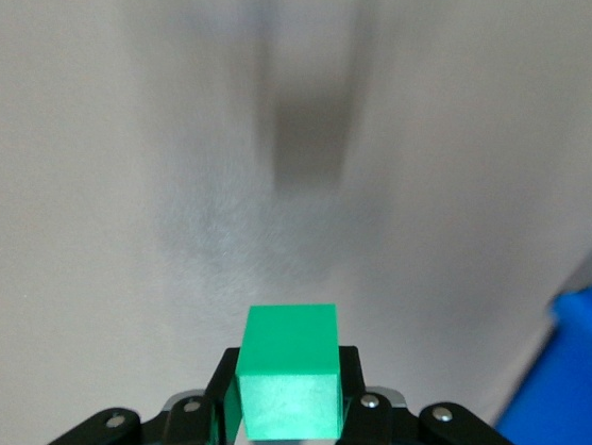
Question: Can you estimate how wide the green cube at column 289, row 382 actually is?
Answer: about 3.4 centimeters

